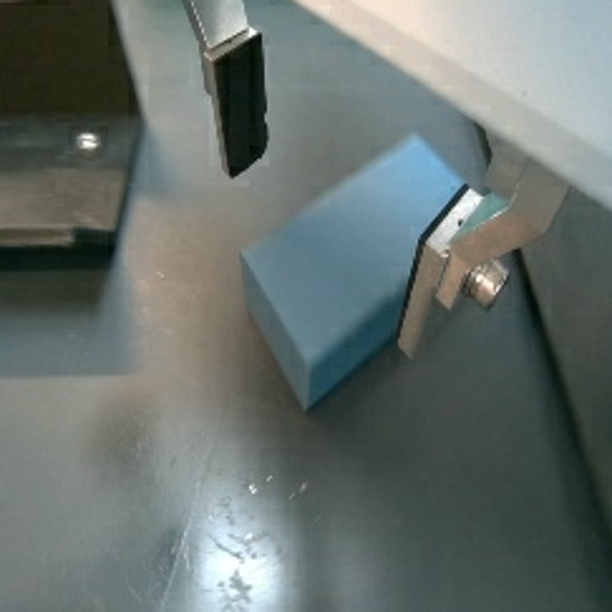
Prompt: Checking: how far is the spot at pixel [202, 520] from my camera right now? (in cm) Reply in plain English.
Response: The camera is 14.6 cm from the spot at pixel [202, 520].

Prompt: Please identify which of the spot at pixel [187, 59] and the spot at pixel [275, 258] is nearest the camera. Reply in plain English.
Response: The spot at pixel [275, 258], I think.

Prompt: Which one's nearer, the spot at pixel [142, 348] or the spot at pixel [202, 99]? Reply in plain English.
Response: It looks like the spot at pixel [142, 348] is nearer.

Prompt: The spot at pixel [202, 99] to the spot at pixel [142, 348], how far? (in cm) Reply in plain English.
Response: They're about 13.8 cm apart.

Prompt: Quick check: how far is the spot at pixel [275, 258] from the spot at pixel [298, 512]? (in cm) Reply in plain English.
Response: That's roughly 7.5 cm.

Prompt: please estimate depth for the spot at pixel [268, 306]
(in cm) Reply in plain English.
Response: Its depth is about 15.4 cm.

